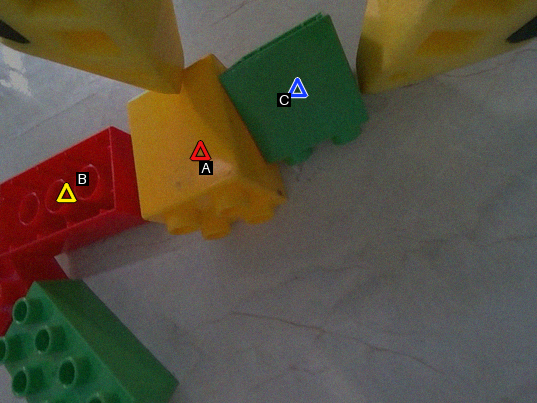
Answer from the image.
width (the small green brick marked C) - 32 mm
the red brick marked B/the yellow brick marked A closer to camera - The yellow brick
